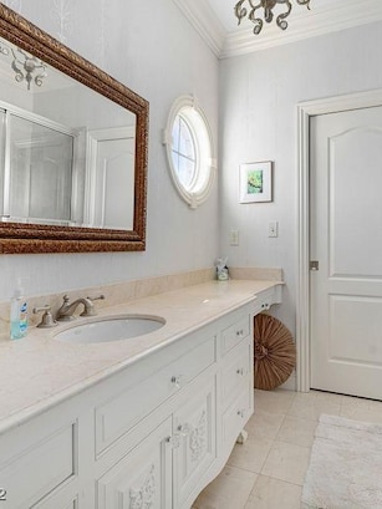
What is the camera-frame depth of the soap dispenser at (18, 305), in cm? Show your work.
Opposite edges: (20, 279), (18, 339)
Real size parallel to the image plane ≈ 19.1 cm
Size in the image = √((20 - 18)² + (339 - 279)²) = 60 px
Focal length ≈ 340 px
Depth = focal length · real size / size in the image = 340 · 19.1 / 60 = 108.2 cm
